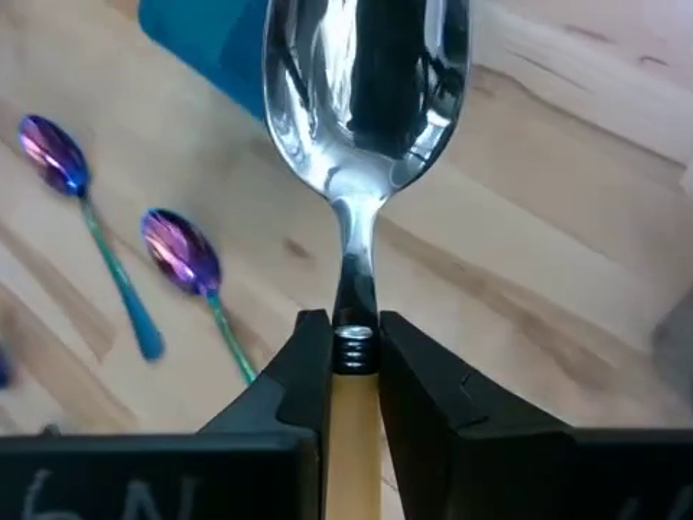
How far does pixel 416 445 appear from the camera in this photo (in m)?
0.08

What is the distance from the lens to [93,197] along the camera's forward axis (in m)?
0.35

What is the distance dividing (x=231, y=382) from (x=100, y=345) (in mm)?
116

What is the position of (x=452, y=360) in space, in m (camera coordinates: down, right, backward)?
(0.017, 0.018, -0.083)

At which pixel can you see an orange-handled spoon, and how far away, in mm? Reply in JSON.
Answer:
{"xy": [363, 87], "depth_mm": 98}

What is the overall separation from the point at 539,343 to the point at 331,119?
0.672 feet

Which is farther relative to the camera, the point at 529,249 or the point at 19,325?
the point at 19,325

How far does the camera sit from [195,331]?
32.0 cm

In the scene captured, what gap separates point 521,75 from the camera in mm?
260

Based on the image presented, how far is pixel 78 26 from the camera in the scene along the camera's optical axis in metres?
0.35

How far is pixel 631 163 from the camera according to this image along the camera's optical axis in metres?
0.24

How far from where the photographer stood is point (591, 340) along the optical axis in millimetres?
251

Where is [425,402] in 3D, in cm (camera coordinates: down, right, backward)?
(2.2, 1.2, -7.5)

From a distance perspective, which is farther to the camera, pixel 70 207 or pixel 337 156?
pixel 70 207

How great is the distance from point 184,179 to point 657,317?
293 millimetres

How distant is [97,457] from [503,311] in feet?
0.83

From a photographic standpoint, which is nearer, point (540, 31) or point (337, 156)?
point (337, 156)

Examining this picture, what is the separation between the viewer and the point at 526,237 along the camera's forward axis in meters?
0.26
